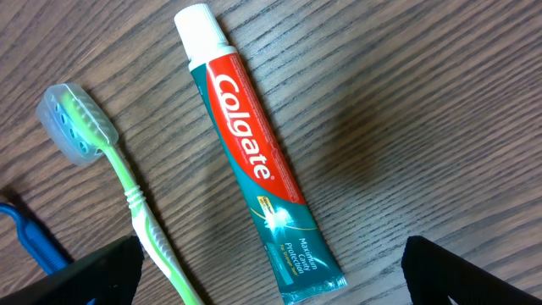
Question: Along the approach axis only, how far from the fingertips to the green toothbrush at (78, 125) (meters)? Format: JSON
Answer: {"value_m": 0.049}

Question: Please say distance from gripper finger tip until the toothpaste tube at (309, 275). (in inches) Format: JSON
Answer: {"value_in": 2.0}

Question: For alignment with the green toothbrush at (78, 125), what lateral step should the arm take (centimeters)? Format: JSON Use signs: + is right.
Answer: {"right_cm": -9.0}

